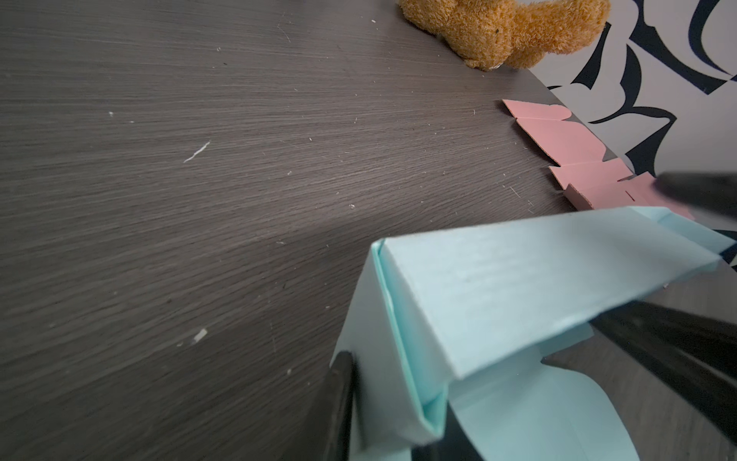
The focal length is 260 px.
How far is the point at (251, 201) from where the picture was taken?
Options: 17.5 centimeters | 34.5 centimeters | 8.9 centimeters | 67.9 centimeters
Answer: 17.5 centimeters
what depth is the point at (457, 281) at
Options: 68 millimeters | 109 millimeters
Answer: 68 millimeters
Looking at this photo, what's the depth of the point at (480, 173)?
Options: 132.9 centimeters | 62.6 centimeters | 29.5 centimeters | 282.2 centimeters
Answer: 29.5 centimeters
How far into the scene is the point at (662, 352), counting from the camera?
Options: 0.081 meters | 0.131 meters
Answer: 0.081 meters
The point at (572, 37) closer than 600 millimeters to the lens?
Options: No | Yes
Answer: Yes
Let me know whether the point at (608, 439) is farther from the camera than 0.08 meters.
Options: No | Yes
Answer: Yes
